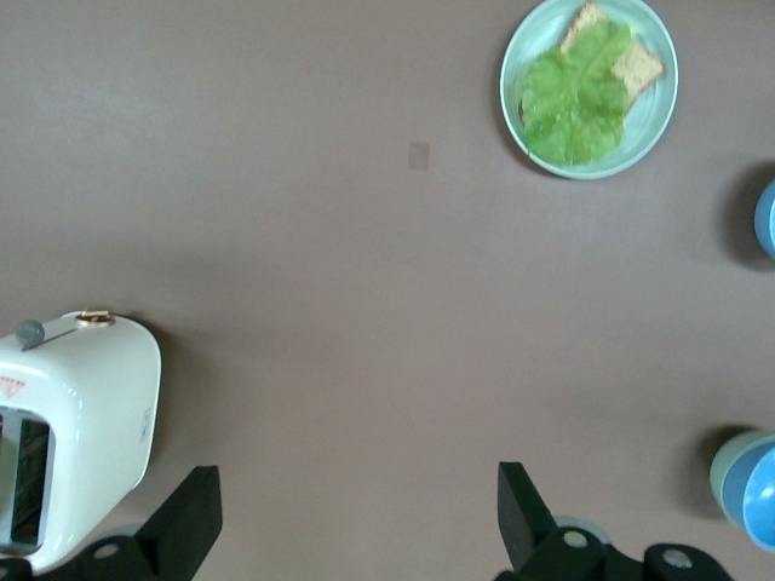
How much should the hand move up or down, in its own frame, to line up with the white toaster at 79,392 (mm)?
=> Down by 51 mm
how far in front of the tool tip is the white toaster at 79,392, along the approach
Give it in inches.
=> About 10.4 in
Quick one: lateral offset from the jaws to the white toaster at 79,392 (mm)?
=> Left by 280 mm
